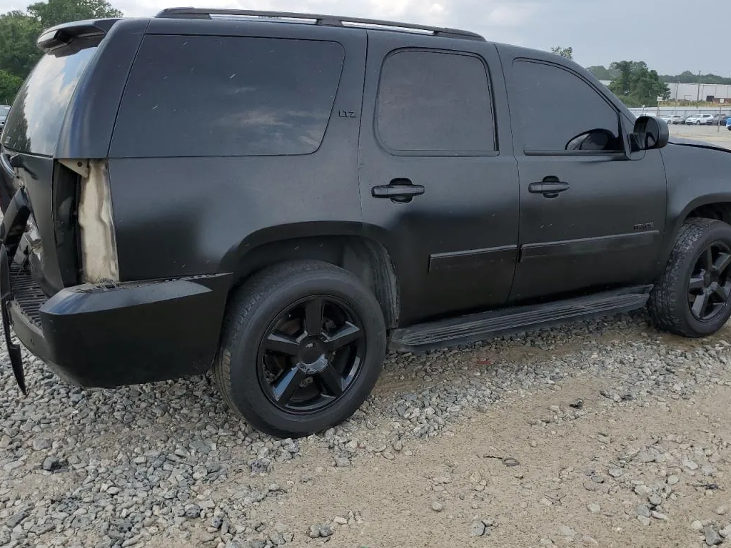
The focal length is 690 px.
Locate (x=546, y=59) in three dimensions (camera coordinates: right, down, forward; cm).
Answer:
(105, -124, 395)

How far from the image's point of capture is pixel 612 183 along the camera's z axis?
4034mm

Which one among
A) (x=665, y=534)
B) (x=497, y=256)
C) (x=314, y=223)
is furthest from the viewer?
(x=497, y=256)

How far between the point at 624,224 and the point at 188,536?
2.96m

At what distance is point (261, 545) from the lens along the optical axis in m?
2.53

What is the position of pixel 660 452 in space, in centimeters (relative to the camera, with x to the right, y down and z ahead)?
(136, 82, 321)

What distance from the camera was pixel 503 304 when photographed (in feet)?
12.8

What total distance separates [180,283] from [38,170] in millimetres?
741

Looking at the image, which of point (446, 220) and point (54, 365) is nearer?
point (54, 365)

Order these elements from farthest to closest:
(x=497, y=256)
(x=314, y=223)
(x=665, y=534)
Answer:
1. (x=497, y=256)
2. (x=314, y=223)
3. (x=665, y=534)

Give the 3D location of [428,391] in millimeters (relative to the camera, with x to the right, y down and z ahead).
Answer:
(349, 649, 3847)

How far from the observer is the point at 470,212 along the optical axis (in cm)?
353

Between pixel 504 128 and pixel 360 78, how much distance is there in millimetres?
895

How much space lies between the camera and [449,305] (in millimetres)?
3677

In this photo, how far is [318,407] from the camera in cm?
330

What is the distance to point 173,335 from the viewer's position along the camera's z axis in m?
2.87

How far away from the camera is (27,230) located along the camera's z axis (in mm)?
3085

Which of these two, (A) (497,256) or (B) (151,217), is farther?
(A) (497,256)

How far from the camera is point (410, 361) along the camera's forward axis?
14.1 ft

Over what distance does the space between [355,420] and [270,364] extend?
54 cm

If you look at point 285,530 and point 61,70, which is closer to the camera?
point 285,530

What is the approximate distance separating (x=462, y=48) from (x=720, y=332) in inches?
111

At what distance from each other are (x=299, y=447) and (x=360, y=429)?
1.11 ft
